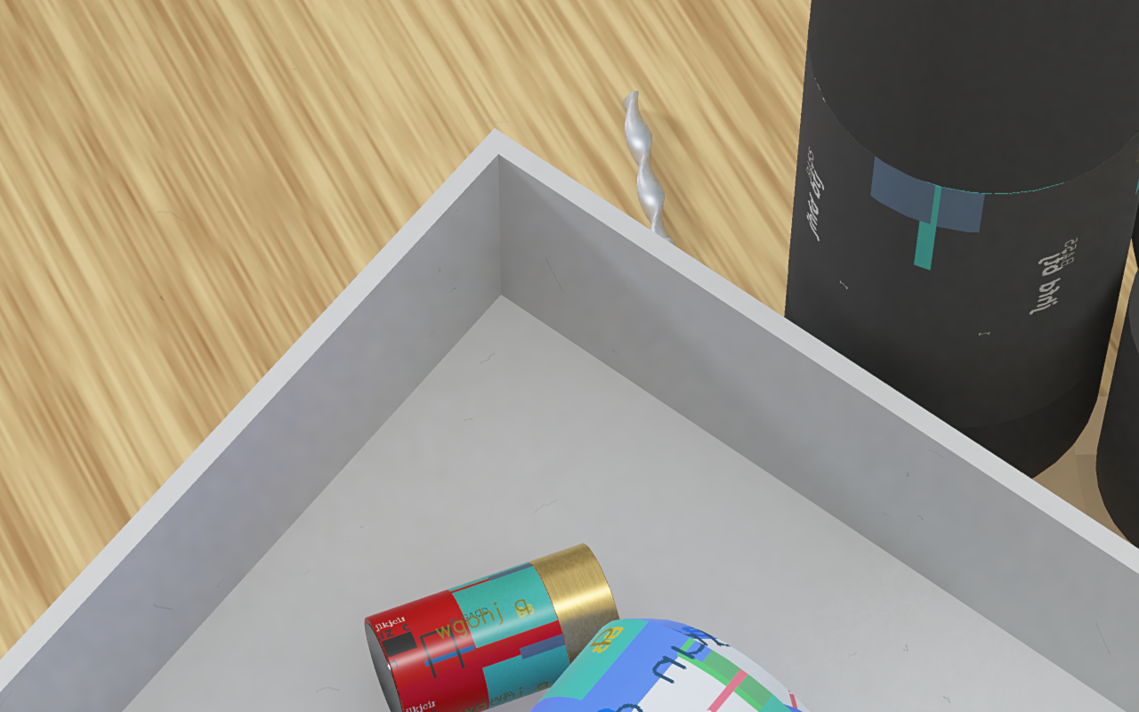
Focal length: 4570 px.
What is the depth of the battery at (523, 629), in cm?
119.8
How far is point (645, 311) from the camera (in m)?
1.210
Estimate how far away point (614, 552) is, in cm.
122.1
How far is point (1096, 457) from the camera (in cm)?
123.6
